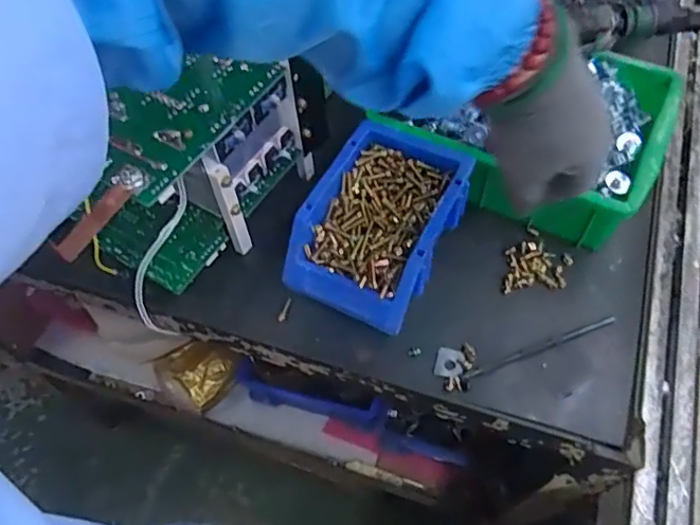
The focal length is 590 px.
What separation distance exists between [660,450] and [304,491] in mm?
807

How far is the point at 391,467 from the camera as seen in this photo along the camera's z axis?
80.5 cm

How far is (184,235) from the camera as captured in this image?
48.9 centimetres

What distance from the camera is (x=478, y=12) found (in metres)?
0.245

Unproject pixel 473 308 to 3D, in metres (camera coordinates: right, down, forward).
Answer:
(0.104, 0.038, 0.487)

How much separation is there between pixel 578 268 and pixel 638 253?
0.060 m

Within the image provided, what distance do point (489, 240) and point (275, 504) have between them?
0.807 metres

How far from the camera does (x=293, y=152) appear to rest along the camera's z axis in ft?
1.718

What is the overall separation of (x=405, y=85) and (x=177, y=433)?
106.7 cm

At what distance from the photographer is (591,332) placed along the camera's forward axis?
1.542 ft

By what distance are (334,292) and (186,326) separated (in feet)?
0.419

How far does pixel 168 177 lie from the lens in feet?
1.319

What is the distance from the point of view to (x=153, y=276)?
1.548 feet

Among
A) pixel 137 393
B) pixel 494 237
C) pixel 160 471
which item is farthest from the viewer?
pixel 160 471

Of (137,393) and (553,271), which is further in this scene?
(137,393)

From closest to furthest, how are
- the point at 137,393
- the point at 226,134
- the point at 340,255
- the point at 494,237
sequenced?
the point at 226,134 → the point at 340,255 → the point at 494,237 → the point at 137,393

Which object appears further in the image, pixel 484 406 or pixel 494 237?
pixel 494 237

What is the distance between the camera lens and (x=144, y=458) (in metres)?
1.174

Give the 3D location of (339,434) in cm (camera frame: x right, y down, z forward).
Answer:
(-1.4, 23.9, 81.6)

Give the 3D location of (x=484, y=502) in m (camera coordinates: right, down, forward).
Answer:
(0.176, 0.313, 0.761)

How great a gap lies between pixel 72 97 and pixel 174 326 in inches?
12.76

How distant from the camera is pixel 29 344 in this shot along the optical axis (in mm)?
883

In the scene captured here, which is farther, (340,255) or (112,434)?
(112,434)
